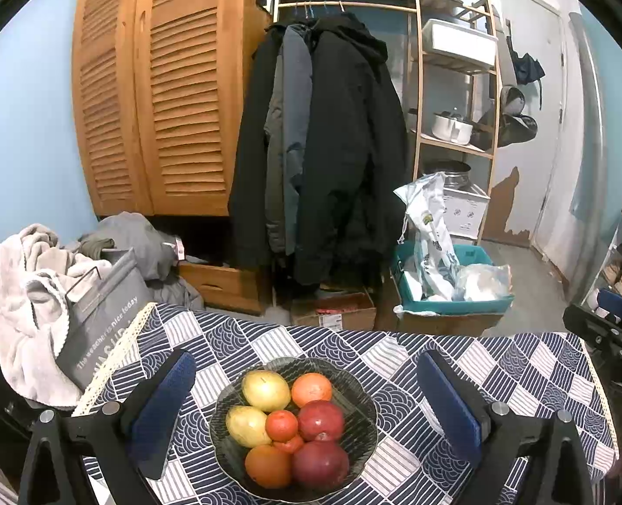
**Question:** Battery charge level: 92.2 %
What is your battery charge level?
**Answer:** 92.2 %

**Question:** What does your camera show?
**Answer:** A bowl of fruit sits on a table with a blue and white patterned cloth, with a slatted wooden cabinet, hanging dark jackets and a shelf of household items behind it.

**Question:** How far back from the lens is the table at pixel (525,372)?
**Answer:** 15.7 inches

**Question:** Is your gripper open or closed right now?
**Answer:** Open

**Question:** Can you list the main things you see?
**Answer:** Fruit bowl, patterned tablecloth, wooden cabinet, hanging jackets, shelf, teal bin, clothes

